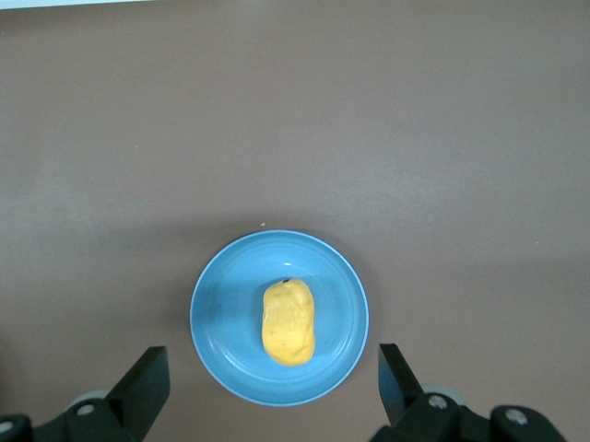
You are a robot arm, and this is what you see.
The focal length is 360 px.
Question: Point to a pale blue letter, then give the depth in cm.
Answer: The camera can't see the pale blue letter from here.

